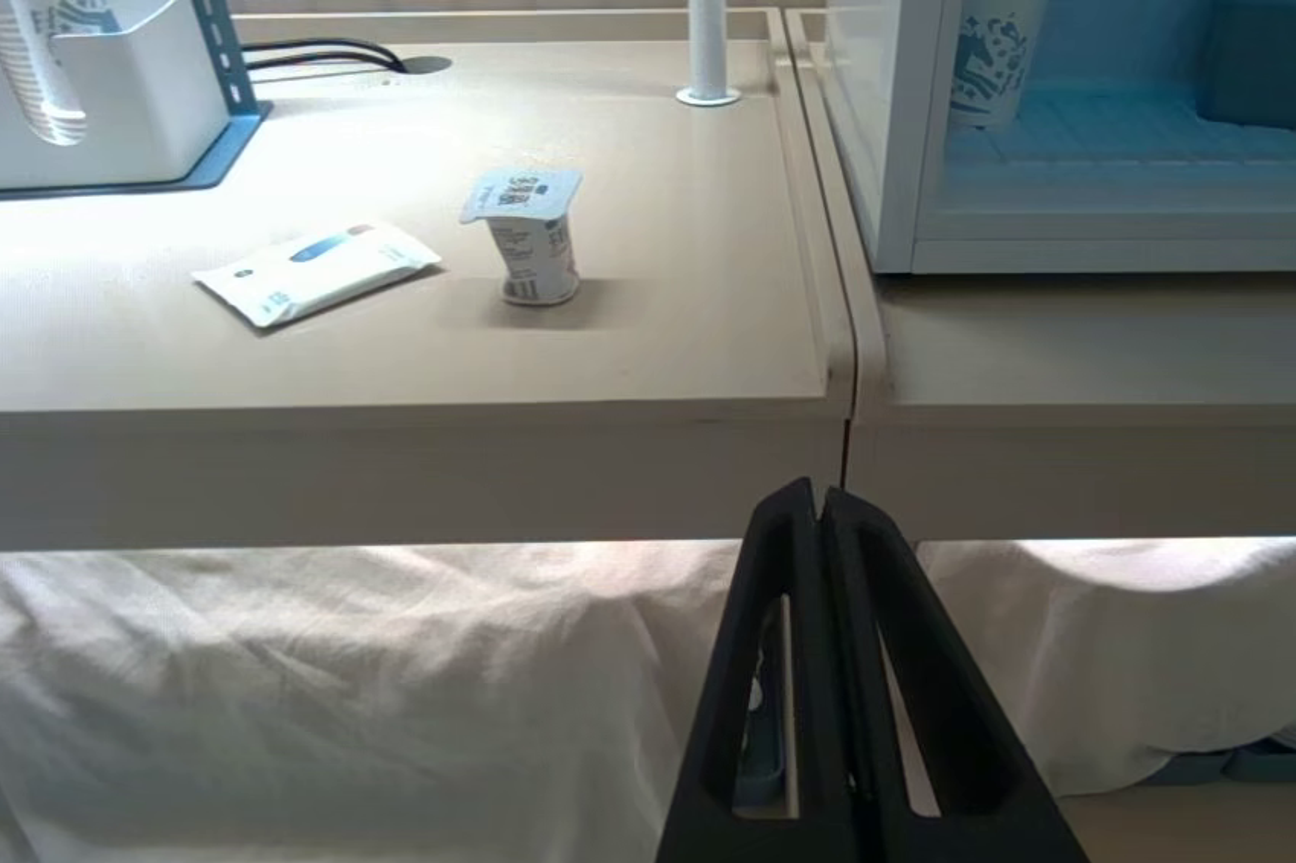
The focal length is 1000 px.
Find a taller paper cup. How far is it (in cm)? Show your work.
Position in the image: (519, 200)
Endpoints: (520, 170), (520, 304)
Apparent size = 304 - 170 = 134 px
Physical size: about 7.5 cm
Distance = focal length * physical size / apparent size = 1000 * 7.5 / 134 = 56.0 cm
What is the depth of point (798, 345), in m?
0.552
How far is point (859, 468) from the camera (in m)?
0.550
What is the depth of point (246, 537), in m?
0.566
